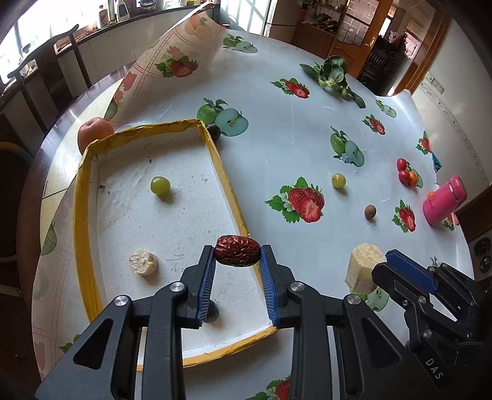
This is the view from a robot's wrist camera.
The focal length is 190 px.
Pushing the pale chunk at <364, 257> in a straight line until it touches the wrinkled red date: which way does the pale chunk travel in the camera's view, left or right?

left

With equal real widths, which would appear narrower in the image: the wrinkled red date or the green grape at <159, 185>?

the green grape

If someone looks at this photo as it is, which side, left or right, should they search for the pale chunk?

right

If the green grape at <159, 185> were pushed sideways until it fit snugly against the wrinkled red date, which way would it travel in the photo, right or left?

right

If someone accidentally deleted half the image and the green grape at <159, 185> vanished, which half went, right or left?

left

